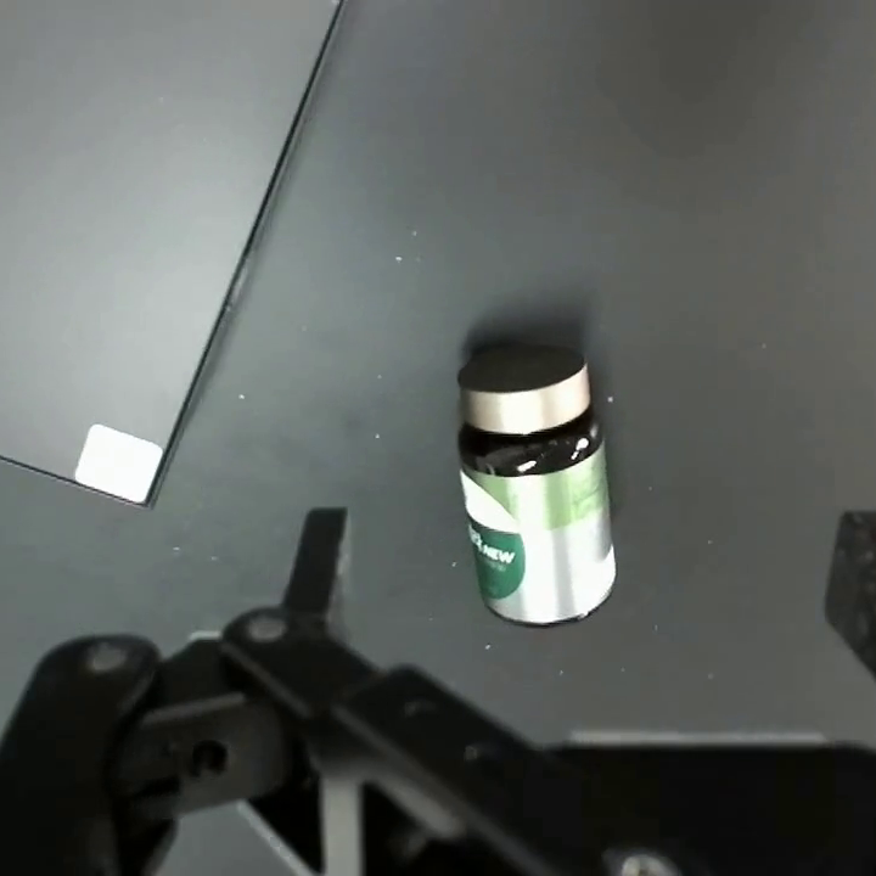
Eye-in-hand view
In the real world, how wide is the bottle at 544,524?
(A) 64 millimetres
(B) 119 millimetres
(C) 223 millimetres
A
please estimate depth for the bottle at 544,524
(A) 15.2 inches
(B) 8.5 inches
A
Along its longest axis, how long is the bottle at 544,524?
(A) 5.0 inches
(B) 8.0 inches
A
